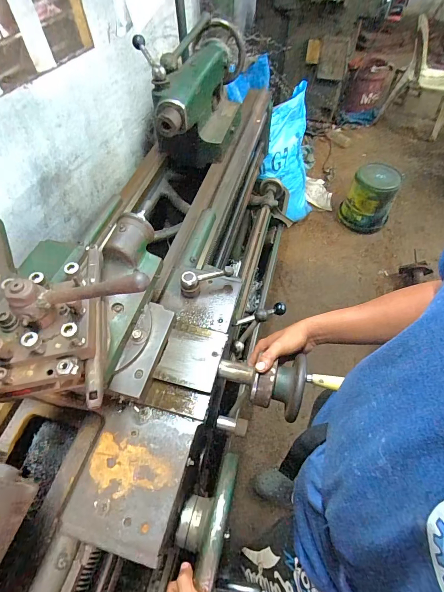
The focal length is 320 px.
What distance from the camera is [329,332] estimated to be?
1.741 ft

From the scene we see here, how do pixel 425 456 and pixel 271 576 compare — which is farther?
pixel 271 576

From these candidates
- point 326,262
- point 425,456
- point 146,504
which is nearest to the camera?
point 425,456

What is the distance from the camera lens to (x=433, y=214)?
200.3 centimetres

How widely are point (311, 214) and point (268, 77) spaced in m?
0.845

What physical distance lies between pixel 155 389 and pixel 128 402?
48 mm

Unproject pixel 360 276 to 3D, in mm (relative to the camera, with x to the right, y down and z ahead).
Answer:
(788, -110, 1812)

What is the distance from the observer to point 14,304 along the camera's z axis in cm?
36.3

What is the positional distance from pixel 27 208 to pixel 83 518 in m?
1.520

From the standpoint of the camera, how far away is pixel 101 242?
792 millimetres

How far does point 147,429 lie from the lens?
49.9 cm

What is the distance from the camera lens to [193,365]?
21.09 inches

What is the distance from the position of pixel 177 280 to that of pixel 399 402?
1.493ft

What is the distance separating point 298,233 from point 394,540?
1.881 m

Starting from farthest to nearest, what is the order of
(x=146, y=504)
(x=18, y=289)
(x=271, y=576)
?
1. (x=271, y=576)
2. (x=146, y=504)
3. (x=18, y=289)

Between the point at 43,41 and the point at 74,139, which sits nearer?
the point at 43,41

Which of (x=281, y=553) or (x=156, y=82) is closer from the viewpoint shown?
(x=281, y=553)

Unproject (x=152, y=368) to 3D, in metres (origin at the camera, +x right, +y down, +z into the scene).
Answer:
(-0.112, 0.118, 0.517)

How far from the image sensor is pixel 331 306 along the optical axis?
178.0cm

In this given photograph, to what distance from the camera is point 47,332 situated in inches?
15.79

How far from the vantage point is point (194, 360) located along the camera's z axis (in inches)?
21.26

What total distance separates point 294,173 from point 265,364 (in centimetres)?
148.3

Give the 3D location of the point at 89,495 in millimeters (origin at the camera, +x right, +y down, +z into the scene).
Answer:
(-186, 281, 448)
